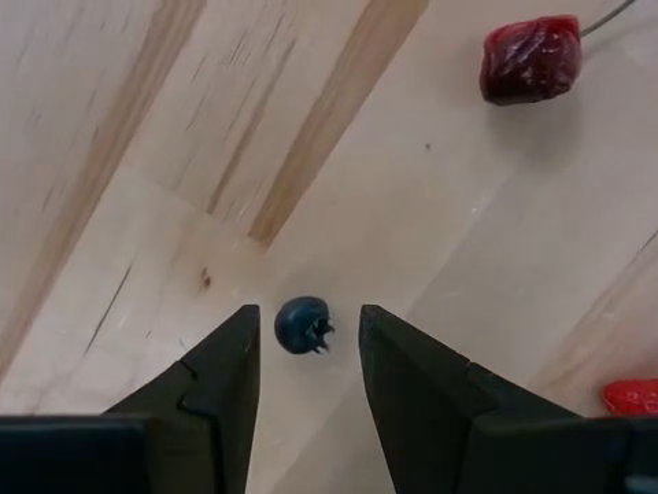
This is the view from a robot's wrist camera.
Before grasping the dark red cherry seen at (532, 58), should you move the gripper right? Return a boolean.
True
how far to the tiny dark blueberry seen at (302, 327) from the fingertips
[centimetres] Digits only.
0.6
